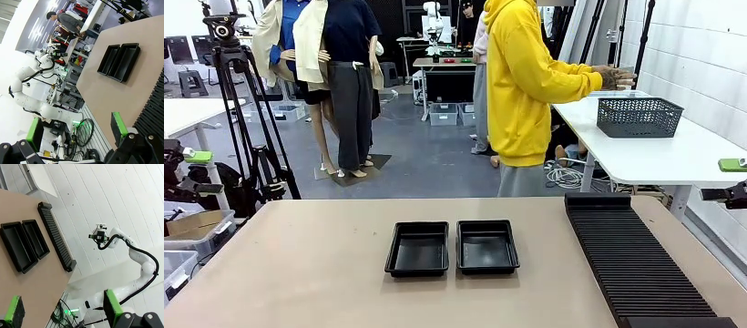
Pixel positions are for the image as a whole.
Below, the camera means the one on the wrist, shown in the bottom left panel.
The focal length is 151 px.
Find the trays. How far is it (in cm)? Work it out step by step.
Location: (23, 245)
Opposite edges: (7, 223), (29, 270)
Span in pixels = √((29 - 7)² + (270 - 223)²) = 52 px
Actual span ≈ 18.9 cm
Distance from the camera = focal length × actual span / span in pixels = 151 × 18.9 / 52 = 54.9 cm
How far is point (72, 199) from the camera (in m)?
2.046
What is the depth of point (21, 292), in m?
0.487
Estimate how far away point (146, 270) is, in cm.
88.3
